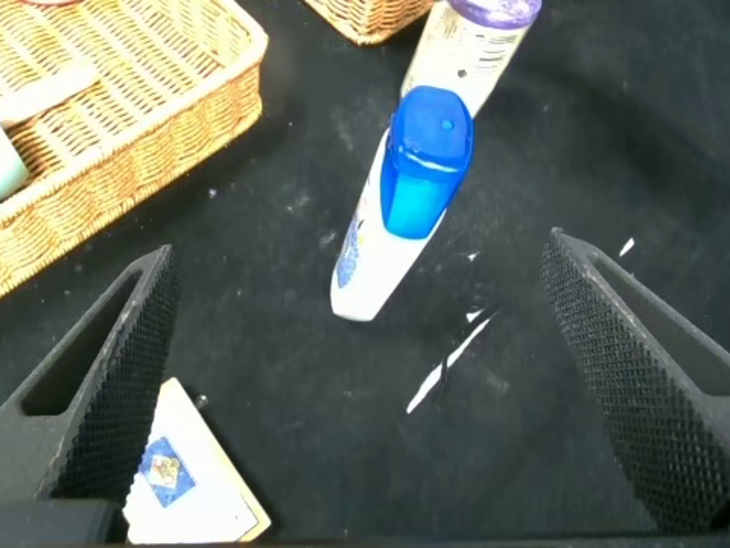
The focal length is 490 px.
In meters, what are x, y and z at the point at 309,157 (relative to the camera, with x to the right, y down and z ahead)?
(-0.043, -0.089, 0.373)

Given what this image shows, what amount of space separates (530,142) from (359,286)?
0.236m

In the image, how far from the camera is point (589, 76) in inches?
18.51

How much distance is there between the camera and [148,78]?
1.190ft

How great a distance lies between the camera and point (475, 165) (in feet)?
1.319

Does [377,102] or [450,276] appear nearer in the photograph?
[450,276]

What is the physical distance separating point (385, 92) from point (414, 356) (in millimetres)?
224

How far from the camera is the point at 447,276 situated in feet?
1.173

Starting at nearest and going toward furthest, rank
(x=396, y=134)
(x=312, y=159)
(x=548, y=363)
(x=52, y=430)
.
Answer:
(x=52, y=430) < (x=396, y=134) < (x=548, y=363) < (x=312, y=159)

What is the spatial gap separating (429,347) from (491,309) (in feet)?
0.184

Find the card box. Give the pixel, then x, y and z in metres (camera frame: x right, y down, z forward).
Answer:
(186, 487), at (-0.095, 0.114, 0.253)

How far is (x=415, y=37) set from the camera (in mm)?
447

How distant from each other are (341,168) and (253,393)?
0.590 ft

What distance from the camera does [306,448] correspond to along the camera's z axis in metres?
0.291

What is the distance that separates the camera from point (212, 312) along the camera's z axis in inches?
12.21

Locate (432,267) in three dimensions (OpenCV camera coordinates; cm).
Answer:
(4.8, -0.5, 35.8)

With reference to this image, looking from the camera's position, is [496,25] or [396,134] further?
[496,25]

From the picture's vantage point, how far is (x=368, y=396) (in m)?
0.312
